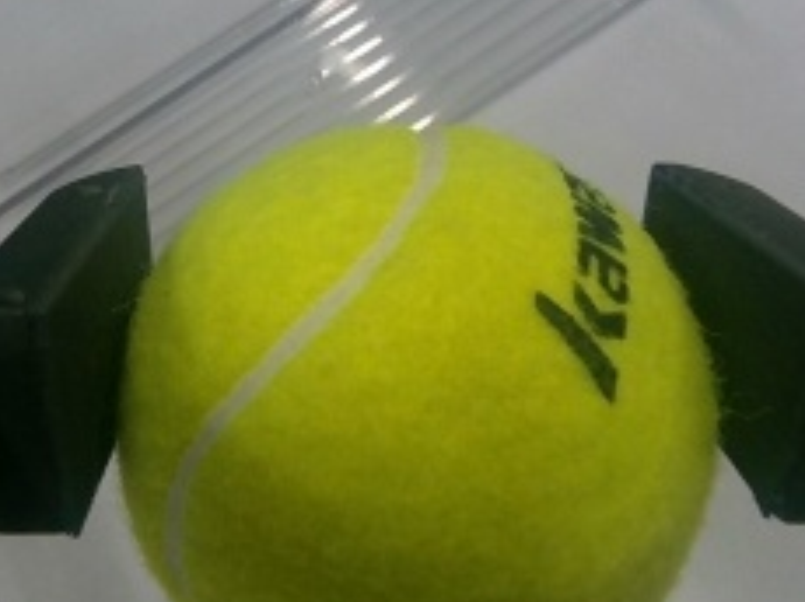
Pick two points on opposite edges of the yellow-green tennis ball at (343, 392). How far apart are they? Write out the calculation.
True size ≈ 6.2 cm
Edge pixels: (124, 392), (712, 392)
Apparent size = 712 - 124 = 588 px
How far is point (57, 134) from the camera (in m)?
0.287
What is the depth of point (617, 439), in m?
0.068
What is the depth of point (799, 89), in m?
0.217
